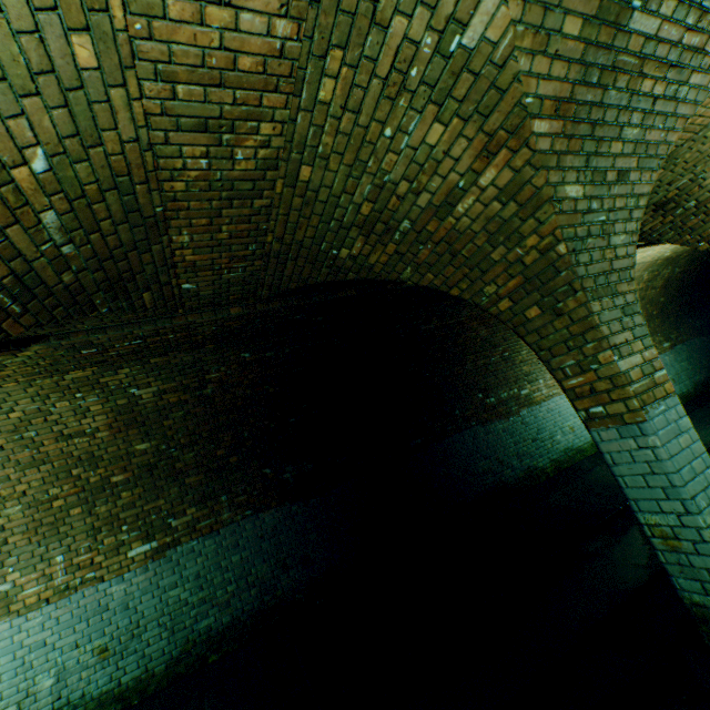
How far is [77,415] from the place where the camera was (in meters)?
4.79

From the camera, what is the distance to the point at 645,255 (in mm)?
8719

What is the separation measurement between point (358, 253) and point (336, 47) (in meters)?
1.71

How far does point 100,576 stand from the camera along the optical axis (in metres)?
5.01

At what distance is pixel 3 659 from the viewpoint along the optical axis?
445 cm

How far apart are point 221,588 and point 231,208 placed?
5.52 meters

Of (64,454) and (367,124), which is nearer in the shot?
(367,124)

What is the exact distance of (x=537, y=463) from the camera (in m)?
8.22

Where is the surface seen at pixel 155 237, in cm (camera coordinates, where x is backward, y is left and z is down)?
(-280, 157, -92)

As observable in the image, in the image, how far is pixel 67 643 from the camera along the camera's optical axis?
468 cm

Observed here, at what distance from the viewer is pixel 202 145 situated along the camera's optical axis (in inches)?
88.1

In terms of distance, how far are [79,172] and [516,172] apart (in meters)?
2.67

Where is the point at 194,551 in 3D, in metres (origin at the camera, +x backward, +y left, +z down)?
(-5.47, 2.47, 3.04)

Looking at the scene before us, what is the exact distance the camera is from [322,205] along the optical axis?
299cm

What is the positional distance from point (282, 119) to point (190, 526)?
573 cm

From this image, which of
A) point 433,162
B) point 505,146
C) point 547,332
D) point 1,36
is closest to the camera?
point 1,36

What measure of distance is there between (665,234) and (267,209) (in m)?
6.26

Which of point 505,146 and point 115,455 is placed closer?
point 505,146

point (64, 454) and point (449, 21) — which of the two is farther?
point (64, 454)

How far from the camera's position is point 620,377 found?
257 centimetres

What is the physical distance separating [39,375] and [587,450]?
1076 cm

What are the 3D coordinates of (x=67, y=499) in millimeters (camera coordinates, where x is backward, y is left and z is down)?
(-5035, 4083, 2053)

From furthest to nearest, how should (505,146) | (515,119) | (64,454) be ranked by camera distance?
(64,454) → (505,146) → (515,119)
